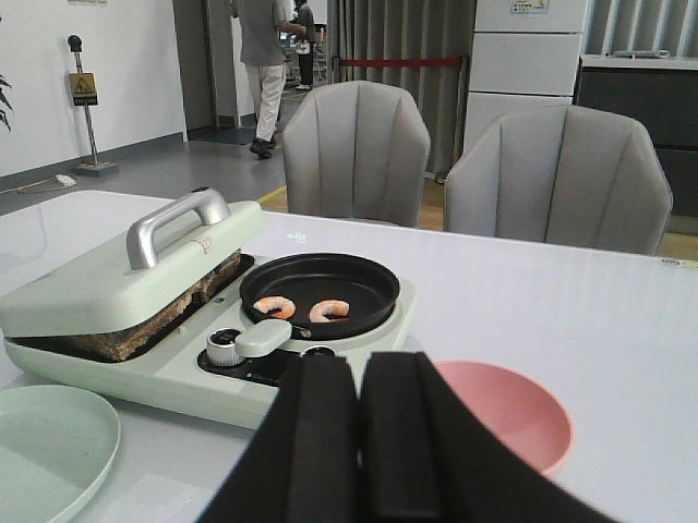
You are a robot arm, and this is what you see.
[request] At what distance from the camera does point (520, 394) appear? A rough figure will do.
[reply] 437 millimeters
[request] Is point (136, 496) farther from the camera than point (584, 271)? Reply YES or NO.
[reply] NO
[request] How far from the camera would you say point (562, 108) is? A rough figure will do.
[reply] 1307 millimeters
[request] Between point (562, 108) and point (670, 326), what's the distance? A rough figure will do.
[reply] 806 millimeters
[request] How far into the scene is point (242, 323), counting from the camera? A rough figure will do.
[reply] 518 millimeters
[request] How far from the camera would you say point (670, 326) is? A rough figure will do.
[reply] 641 millimeters
